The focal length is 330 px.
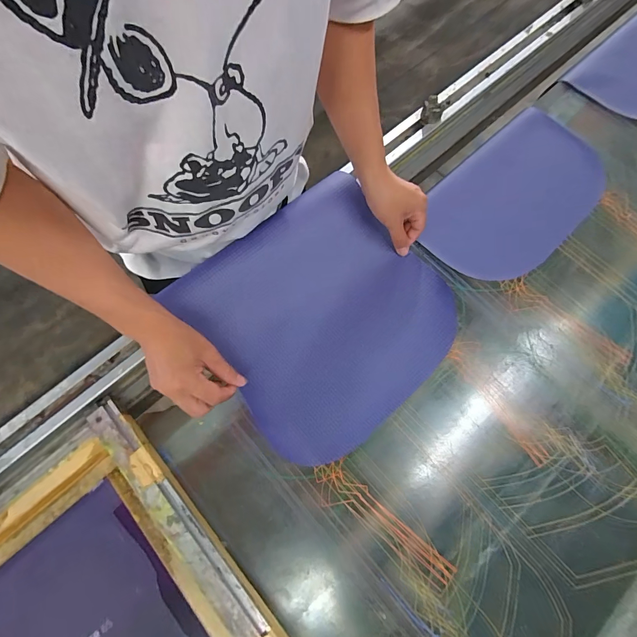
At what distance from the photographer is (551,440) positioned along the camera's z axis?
482 millimetres

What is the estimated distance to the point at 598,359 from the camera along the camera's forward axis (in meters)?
0.520

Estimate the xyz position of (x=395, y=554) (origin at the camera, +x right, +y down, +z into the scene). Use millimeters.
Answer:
(101, 308, 437)

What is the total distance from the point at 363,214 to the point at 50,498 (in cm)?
61.1

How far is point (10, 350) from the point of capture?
51.83 inches

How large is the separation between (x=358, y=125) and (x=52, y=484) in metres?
0.613

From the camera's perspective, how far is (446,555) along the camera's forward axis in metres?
0.437

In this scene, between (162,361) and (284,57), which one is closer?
(284,57)

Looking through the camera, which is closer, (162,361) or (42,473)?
(162,361)

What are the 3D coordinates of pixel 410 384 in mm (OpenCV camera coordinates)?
(136, 99, 499)

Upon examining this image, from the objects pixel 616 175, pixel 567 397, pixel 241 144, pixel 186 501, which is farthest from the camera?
pixel 616 175

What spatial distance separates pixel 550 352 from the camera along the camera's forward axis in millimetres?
523

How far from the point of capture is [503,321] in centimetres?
53.3

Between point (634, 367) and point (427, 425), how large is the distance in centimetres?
34.0

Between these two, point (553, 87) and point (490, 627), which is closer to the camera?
point (490, 627)

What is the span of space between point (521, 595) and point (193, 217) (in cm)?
60.8

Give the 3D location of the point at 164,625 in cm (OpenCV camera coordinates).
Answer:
(-18.8, 37.5, 40.9)

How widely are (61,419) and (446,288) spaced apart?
59.2cm

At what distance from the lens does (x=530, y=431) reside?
0.485m

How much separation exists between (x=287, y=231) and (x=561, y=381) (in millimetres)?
479

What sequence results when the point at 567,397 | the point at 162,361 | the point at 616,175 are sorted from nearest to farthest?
the point at 162,361 → the point at 567,397 → the point at 616,175

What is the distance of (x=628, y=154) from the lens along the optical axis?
65.4cm

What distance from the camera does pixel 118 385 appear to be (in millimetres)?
501
